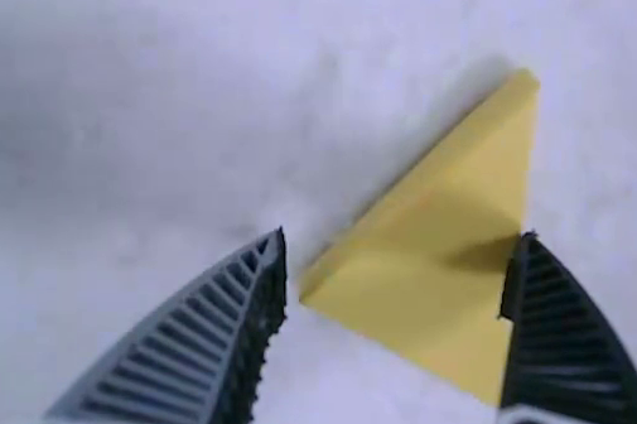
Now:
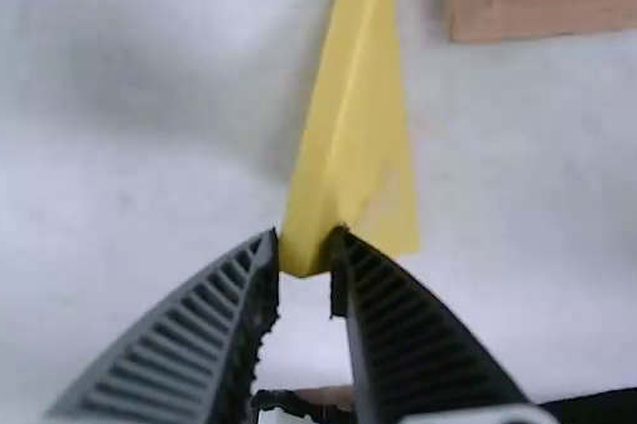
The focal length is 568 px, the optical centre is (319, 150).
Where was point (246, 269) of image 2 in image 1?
on the gripper
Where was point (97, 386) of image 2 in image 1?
on the gripper
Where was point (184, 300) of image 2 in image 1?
on the gripper
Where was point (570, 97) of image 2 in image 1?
out of view
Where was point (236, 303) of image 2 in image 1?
on the gripper
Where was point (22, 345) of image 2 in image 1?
out of view
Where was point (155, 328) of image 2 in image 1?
on the gripper
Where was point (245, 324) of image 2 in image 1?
on the gripper
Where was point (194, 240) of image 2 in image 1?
[391, 359]
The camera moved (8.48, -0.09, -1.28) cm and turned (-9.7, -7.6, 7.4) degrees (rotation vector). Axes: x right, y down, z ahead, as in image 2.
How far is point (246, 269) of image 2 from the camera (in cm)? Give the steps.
Match in image 1: it moves with the camera, so can't triangulate
Depth ≈ 11.3 cm
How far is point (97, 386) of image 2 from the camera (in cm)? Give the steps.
Match in image 1: it moves with the camera, so can't triangulate
Depth ≈ 8.4 cm
